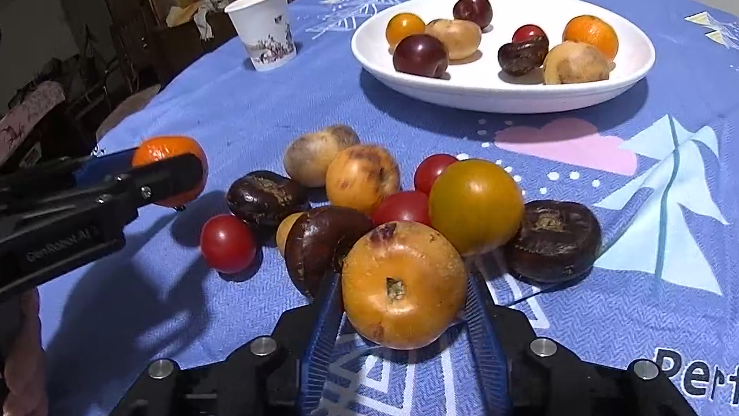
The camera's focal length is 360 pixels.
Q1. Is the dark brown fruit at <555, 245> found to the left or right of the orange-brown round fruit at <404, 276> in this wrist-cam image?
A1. right

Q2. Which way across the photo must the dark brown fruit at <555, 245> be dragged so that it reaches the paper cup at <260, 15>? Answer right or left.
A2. left

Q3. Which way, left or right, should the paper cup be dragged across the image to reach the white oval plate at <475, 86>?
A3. right

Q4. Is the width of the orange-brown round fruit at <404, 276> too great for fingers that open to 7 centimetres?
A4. no

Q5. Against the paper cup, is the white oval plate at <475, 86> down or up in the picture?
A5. down

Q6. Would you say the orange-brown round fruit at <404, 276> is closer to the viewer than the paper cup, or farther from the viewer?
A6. closer

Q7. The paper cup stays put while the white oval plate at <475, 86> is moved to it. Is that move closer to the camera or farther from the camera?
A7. farther

